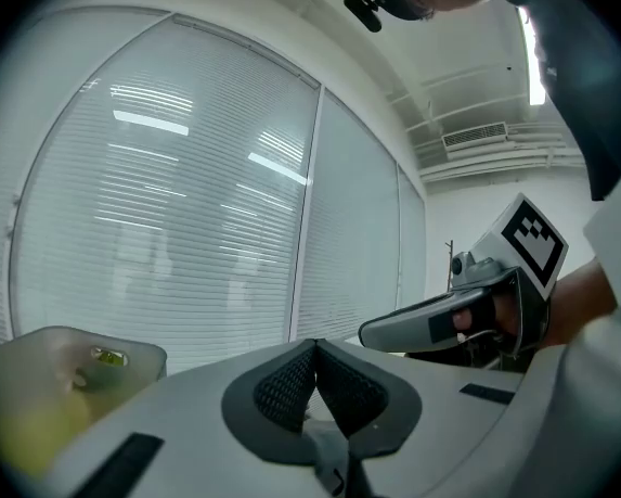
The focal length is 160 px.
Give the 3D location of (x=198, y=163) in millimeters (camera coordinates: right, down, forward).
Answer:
(-379, -296, 466)

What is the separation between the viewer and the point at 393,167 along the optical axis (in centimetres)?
137.2

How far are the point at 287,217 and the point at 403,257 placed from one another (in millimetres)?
1197

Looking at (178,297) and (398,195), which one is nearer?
(178,297)

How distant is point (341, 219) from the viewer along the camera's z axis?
86.2 centimetres

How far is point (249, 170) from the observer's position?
0.580 meters

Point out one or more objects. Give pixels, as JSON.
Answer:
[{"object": "basket", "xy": [65, 360]}]

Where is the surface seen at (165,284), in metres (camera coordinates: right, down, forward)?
(-0.442, 0.102, 0.397)

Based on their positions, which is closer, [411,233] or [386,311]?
[386,311]

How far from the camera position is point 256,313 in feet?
1.887

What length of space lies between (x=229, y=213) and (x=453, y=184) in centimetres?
279.8

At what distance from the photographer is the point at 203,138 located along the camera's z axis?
0.469 meters

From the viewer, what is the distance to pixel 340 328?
32.50 inches

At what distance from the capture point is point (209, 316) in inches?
18.66

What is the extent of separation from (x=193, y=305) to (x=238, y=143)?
1.983ft

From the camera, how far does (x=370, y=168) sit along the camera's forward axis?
1091 mm

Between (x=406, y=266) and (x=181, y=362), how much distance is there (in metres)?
1.720

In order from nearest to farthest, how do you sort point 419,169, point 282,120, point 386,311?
point 282,120, point 386,311, point 419,169
